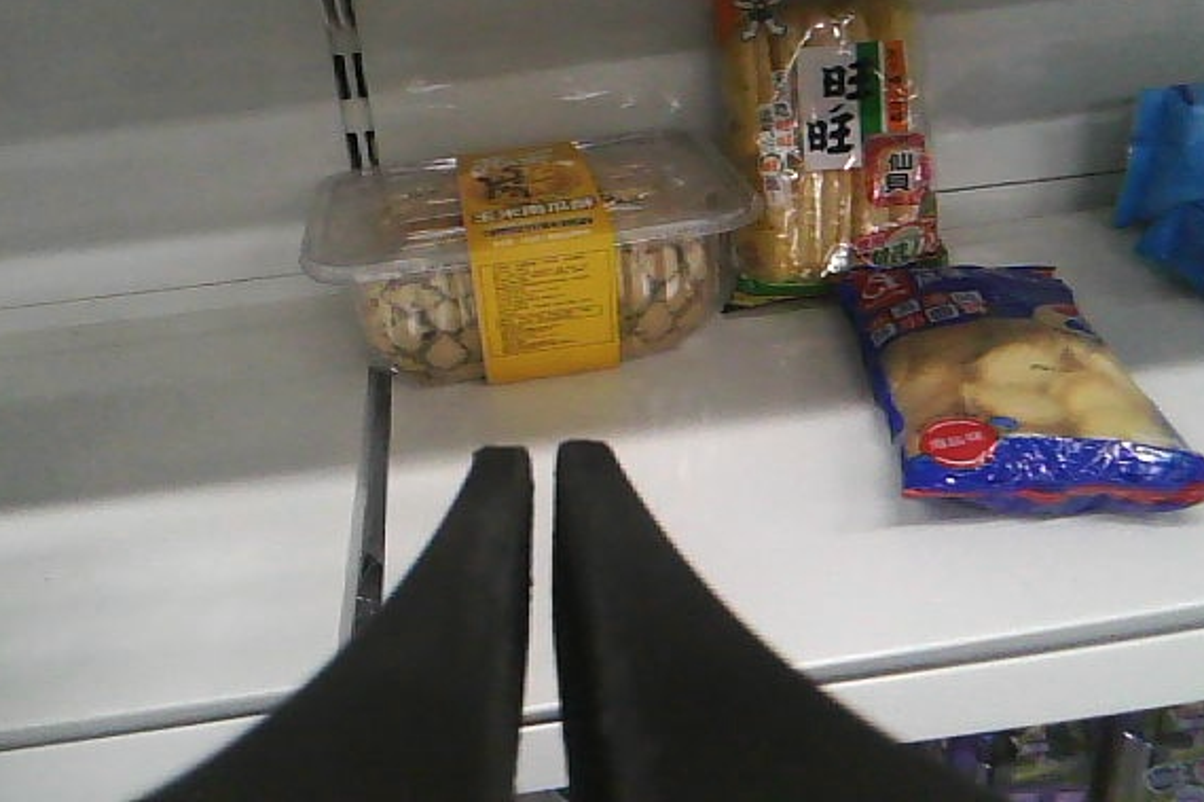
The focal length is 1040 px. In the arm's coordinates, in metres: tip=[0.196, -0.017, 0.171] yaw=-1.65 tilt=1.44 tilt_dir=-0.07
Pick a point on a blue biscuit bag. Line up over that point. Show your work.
Blue biscuit bag: at (1014, 390)
Spot straight below the gripper: below the picture
Gap right in the picture: about 0.189 m
Gap up in the picture: about 0.273 m
Picture right, in the arm's axes = (cos(yaw), sin(yaw)) = (cos(-1.65), sin(-1.65)) = (-0.079, -0.997)
Picture up, in the arm's axes = (-sin(yaw), cos(yaw)) = (0.997, -0.079)
Move = gap right * picture right + gap up * picture up = 0.189 * (-0.079, -0.997) + 0.273 * (0.997, -0.079) = (0.257, -0.210) m
Goal = tip + move = (0.196, -0.017) + (0.257, -0.210) = (0.453, -0.227) m
Distance to move = sqrt(0.257^2 + (-0.210)^2) = 0.332 m
Lined up before the move (within 0.02 m)? 0.332 >= 0.02, so no
